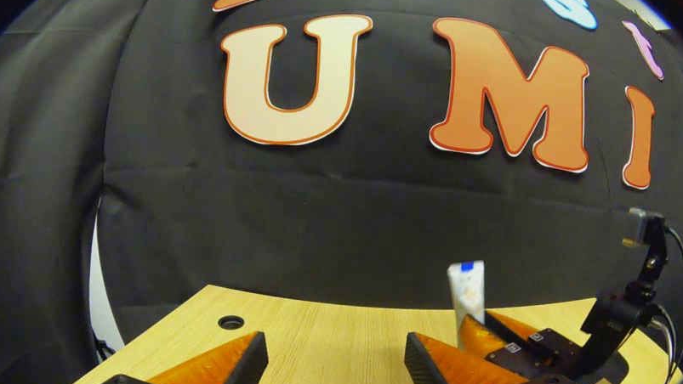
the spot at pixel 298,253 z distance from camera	22.0 in
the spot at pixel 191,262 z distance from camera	23.1 in
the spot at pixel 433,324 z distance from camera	19.4 in
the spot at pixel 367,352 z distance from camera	15.9 in
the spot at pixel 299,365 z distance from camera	14.2 in
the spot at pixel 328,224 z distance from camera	21.1 in
